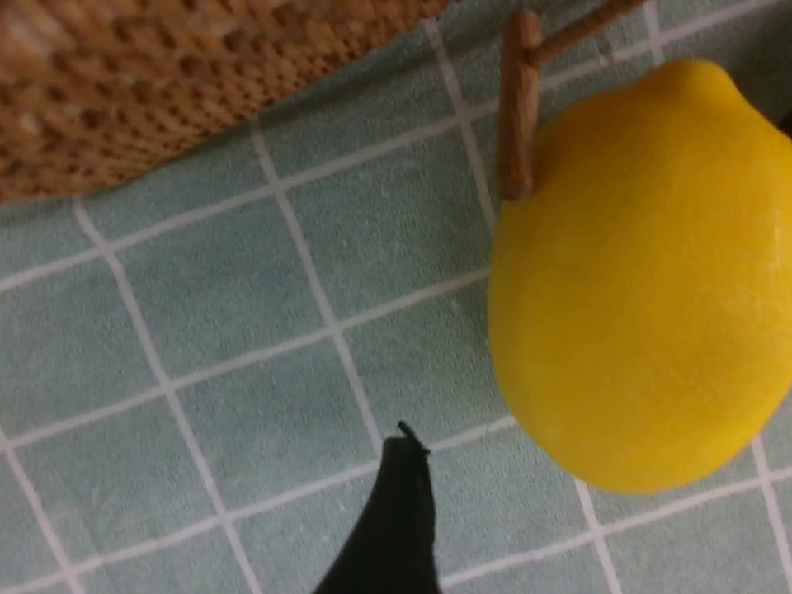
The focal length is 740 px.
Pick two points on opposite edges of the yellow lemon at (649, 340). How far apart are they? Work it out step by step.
Physical span ≈ 8.7 cm
Endpoints: (635, 492), (675, 62)
Apparent span = √((675 - 635)² + (492 - 62)²) = 432 px
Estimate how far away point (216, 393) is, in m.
0.200
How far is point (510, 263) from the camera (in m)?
0.154
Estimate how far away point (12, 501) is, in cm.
20.6
